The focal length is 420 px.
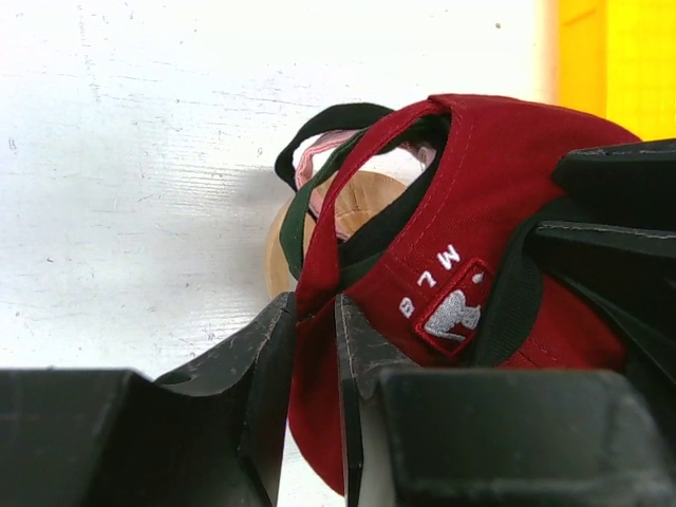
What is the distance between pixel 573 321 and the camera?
0.398ft

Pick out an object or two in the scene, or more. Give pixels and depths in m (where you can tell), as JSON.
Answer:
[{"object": "wooden stand", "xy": [364, 206]}, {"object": "green cap", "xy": [287, 227]}, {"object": "red cap", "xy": [475, 201], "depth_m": 0.128}, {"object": "pink cap", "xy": [317, 158]}]

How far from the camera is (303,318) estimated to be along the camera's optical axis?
0.147m

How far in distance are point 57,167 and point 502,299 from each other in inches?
11.97

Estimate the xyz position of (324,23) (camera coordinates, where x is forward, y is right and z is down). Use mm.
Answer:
(331, -4, -188)

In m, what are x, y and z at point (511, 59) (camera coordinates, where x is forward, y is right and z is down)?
(0.385, 0.171, -0.186)

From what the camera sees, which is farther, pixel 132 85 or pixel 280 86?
pixel 280 86

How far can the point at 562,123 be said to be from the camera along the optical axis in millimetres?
145

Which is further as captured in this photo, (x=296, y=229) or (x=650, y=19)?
(x=650, y=19)

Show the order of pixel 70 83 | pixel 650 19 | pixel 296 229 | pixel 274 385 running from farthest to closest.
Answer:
pixel 650 19
pixel 70 83
pixel 296 229
pixel 274 385

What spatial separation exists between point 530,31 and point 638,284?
1.231 feet

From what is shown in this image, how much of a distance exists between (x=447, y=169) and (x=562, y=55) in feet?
1.170

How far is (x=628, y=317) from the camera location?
11.7 centimetres

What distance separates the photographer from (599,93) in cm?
35.1

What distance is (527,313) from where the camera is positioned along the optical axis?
117 millimetres

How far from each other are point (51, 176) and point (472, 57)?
1.175 ft

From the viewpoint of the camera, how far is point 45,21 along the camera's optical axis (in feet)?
0.908

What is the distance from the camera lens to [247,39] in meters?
0.316
